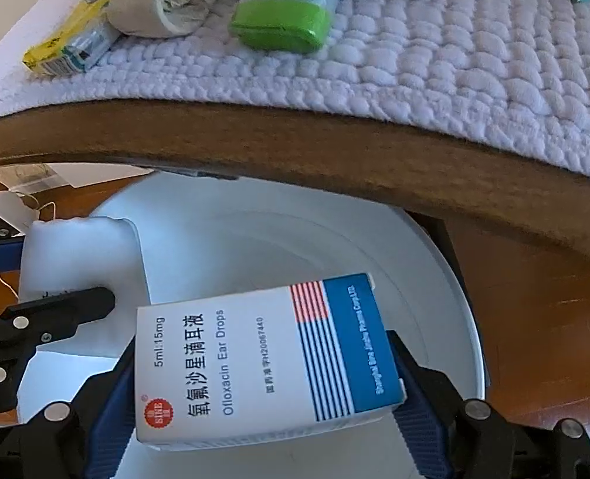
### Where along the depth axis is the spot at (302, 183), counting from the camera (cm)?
10.2

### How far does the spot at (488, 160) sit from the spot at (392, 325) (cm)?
11.8

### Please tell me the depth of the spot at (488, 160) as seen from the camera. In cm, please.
8.8

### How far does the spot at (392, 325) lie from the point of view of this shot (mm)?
185

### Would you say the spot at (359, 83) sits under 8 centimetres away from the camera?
Nope

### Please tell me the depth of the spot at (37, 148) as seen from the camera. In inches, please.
5.4

